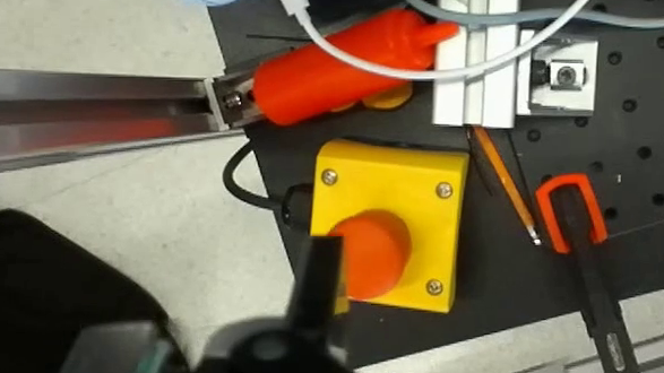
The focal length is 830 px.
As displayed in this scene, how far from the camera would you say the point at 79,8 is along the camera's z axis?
4.385ft

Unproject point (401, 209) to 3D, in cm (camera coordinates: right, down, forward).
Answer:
(3.8, 1.3, 45.2)

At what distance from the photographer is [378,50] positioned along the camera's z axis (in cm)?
44.4

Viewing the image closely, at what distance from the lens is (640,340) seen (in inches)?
44.71

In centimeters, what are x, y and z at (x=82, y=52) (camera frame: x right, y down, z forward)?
(-38.5, -21.0, 134.3)

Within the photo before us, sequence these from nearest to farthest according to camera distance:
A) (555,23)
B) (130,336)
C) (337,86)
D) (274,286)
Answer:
(130,336), (555,23), (337,86), (274,286)

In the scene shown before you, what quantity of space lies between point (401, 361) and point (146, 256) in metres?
0.412

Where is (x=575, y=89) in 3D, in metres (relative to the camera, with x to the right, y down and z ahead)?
(0.131, -0.052, 0.434)

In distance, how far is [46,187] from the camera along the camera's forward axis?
1317 mm

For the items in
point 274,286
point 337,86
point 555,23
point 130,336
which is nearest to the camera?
point 130,336

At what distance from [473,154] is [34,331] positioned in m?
0.881

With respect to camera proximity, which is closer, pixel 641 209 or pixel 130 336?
pixel 130 336

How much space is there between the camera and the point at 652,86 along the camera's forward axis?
1.412 ft

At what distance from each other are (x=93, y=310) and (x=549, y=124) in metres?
0.905

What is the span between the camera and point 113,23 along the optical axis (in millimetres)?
1323

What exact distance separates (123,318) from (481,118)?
2.904 ft

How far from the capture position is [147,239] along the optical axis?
50.51 inches

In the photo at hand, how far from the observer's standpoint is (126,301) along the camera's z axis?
48.97 inches

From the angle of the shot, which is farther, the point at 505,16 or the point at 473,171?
the point at 473,171

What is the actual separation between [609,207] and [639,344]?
77.0 centimetres

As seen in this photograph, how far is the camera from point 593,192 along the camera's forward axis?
0.438 metres

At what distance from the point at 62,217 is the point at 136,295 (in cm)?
17.1
